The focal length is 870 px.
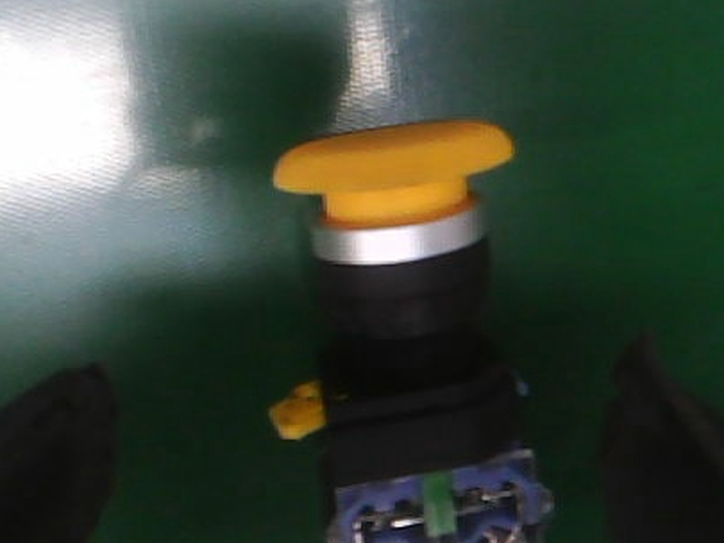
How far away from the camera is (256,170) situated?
16.0 centimetres

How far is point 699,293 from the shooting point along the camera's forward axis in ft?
0.57

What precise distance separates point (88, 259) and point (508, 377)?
7.8 centimetres

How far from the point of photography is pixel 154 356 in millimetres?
165

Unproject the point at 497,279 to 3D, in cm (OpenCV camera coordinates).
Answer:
(2.6, 0.2, 16.8)

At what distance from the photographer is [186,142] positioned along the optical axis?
0.16m

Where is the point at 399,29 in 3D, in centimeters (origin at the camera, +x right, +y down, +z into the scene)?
(0.7, -4.4, 15.8)

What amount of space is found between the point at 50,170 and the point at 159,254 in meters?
0.02

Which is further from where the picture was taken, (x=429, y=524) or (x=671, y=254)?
(x=671, y=254)

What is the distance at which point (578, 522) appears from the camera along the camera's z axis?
0.585 ft

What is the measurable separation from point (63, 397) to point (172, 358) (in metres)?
0.06

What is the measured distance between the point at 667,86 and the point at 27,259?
0.12 metres

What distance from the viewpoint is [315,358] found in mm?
168

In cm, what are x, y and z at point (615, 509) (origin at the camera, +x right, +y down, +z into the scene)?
(3.2, 3.0, 11.4)

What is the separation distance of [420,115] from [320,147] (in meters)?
0.03

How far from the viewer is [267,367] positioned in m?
0.17

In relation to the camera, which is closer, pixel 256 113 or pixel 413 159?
pixel 413 159

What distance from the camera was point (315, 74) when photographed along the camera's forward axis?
0.518 ft

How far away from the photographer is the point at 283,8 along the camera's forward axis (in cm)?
15.6

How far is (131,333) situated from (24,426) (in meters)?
0.07

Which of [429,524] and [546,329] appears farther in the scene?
[546,329]
